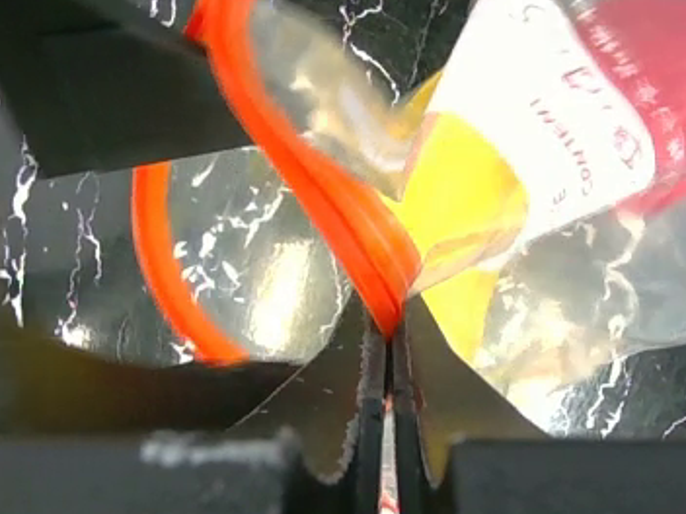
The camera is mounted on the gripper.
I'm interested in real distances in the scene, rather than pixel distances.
Going straight from the spot at pixel (26,238) to the spot at pixel (232,145) covers 0.294 m.
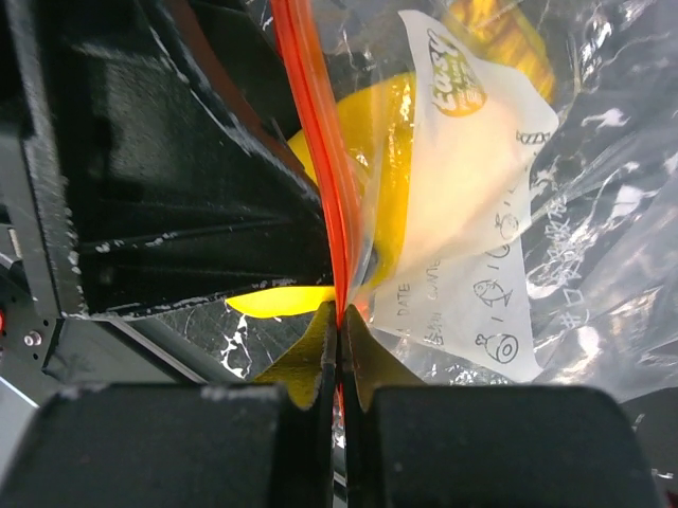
Going straight from the spot at pixel (20,470) to the spot at pixel (101,135) covers 0.065 m.
